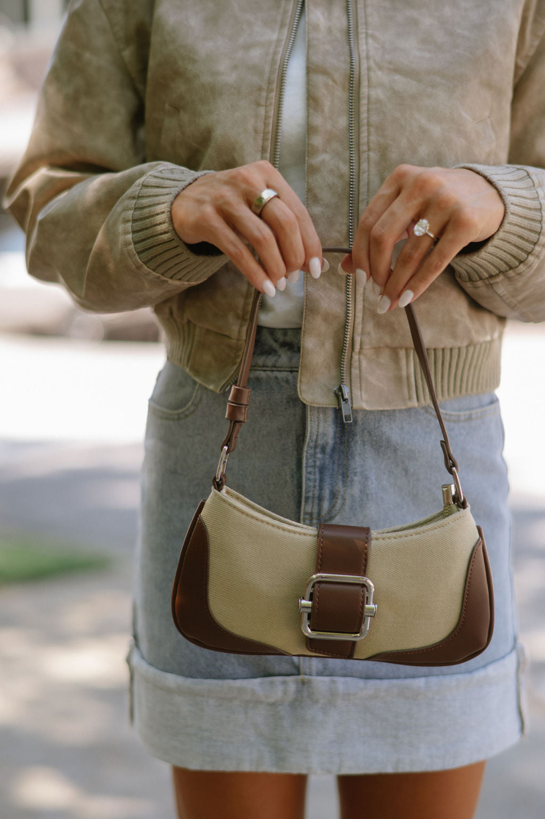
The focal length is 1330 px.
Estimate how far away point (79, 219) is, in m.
1.263
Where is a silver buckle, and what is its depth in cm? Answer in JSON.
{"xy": [337, 579], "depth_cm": 110.3}
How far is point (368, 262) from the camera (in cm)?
111.1
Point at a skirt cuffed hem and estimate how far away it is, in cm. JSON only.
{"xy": [327, 719], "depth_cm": 122.7}
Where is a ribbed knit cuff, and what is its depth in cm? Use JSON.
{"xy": [510, 229], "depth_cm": 113.5}
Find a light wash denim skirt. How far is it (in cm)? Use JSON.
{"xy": [315, 491], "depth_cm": 121.3}
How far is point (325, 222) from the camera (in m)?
1.192
